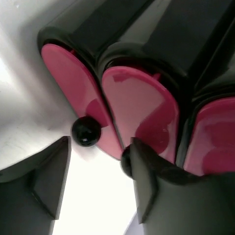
Query: From where the camera sits, does point (195, 105) lie nearer than point (39, 131)?
Result: yep
Query: camera to the round black knob at (86, 132) distance pls
(Unit: inches)
Result: 6.9 in
Query: Is point (44, 206) farther from the camera than point (168, 8)?
Result: nope
Query: What's the camera's distance to point (116, 17)? (Unit: inches)
Result: 4.8 in
Query: From this vantage point, how far off is point (186, 28)? (Unit: inches)
Result: 4.0 in
Query: How far do you reckon point (39, 131) is from the round black knob at (86, 132)? (Unit: inches)
Result: 1.9 in
